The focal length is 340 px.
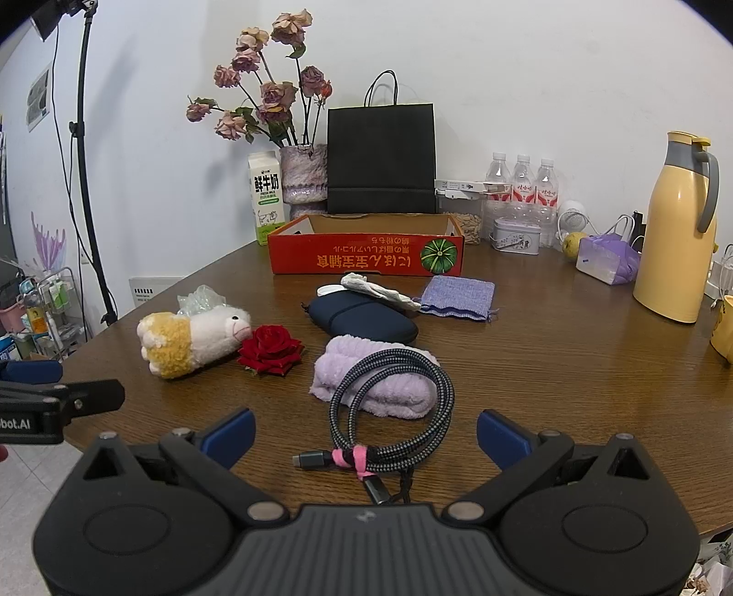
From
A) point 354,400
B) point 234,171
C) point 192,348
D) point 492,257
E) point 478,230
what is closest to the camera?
point 354,400

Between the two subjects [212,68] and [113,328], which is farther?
[212,68]

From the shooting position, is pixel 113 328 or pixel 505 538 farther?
pixel 113 328

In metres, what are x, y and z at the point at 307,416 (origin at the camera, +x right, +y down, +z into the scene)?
(-0.048, 0.068, 0.260)

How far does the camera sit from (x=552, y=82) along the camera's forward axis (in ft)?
1.887

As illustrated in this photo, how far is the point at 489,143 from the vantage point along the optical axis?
704 mm

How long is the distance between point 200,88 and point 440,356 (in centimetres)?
107.4

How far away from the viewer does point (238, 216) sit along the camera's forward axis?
95.2 cm

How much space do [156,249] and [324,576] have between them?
4.438 ft

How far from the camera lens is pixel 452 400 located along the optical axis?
205 millimetres

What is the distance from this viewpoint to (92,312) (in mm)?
1371

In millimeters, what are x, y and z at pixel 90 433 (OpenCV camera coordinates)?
(-254, 94, 225)

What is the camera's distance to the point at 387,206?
2.405 feet

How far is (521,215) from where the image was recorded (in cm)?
72.0

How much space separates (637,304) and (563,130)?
0.485 meters

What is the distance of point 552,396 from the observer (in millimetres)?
267

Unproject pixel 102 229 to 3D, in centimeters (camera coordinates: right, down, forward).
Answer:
(-115.5, -44.3, 110.4)

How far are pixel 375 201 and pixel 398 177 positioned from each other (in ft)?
0.253

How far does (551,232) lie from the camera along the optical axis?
72.5cm

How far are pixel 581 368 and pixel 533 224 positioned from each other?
53.1 centimetres

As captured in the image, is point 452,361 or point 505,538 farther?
point 452,361

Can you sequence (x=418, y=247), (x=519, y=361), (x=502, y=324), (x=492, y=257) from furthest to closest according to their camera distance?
(x=492, y=257)
(x=418, y=247)
(x=502, y=324)
(x=519, y=361)

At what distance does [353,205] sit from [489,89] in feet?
1.495
